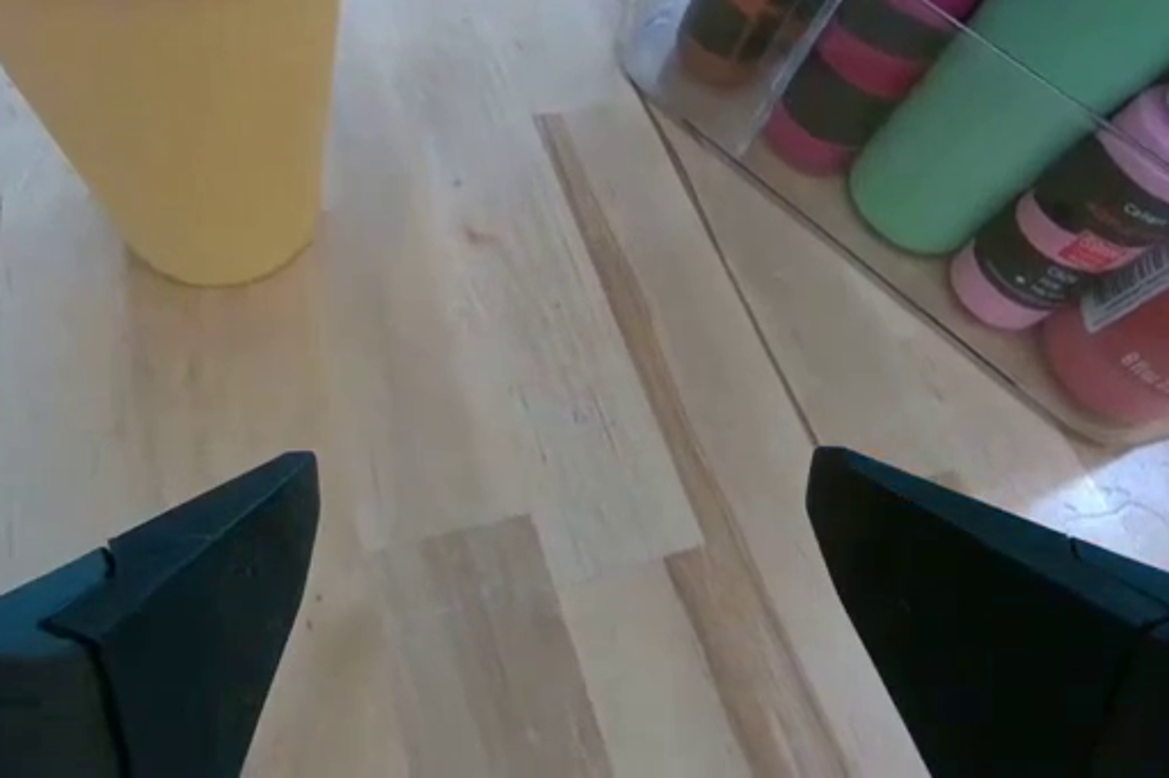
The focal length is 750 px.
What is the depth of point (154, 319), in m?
0.20
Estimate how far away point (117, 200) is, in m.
0.17
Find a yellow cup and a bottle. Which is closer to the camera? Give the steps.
Yellow cup: at (168, 58), depth ~ 13.0 cm
Bottle: at (1108, 204), depth ~ 20.1 cm
Compare the depths: 13.0 < 20.1
Closer to the camera: yellow cup
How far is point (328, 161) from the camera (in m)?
0.24
